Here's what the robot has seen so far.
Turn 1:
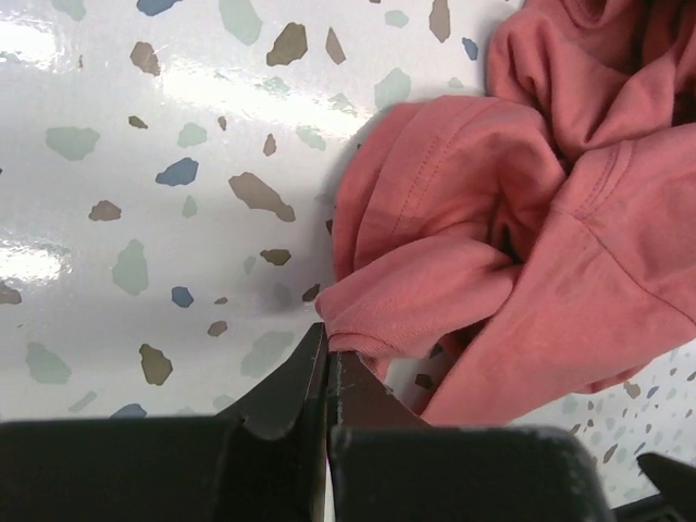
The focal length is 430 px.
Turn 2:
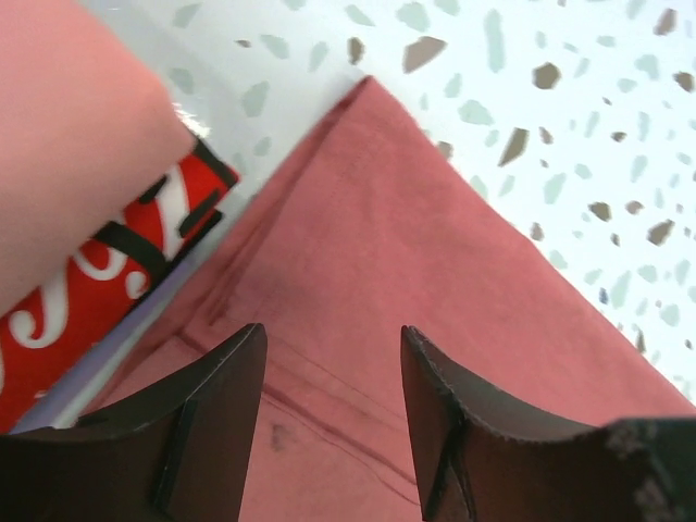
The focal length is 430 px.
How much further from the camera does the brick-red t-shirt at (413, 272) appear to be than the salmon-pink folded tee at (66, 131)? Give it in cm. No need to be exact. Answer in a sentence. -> The distance from the camera to the brick-red t-shirt at (413, 272) exceeds that to the salmon-pink folded tee at (66, 131) by 13 centimetres.
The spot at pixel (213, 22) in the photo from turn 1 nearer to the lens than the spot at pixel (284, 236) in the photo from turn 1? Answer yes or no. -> Yes.
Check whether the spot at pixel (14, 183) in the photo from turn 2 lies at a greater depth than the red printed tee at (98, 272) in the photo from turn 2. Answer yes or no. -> No.
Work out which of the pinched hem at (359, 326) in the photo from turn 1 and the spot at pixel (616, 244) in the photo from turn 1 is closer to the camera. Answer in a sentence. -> Measured from the camera, the closer of the pinched hem at (359, 326) in the photo from turn 1 and the spot at pixel (616, 244) in the photo from turn 1 is the pinched hem at (359, 326) in the photo from turn 1.
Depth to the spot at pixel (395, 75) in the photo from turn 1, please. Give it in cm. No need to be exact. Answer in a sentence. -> The spot at pixel (395, 75) in the photo from turn 1 lies at roughly 19 centimetres from the camera.
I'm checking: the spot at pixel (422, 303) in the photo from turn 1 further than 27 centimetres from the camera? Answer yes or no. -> No.
